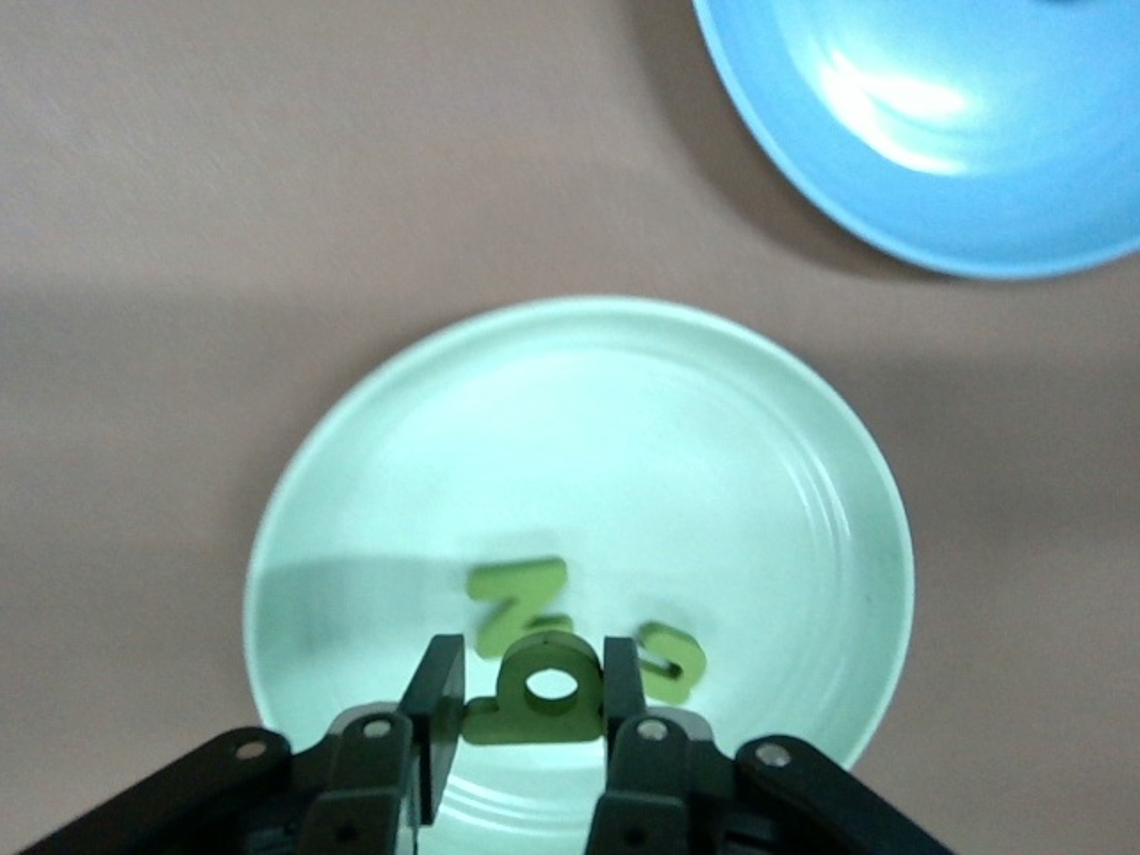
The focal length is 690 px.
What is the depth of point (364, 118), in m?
0.186
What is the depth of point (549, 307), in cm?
17.7
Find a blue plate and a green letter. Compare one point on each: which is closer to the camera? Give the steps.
Blue plate: pixel (927, 159), depth ≈ 20.0 cm
Green letter: pixel (517, 713), depth ≈ 14.6 cm
Compare the depths: 14.6 < 20.0
Closer: green letter
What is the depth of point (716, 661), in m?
0.235
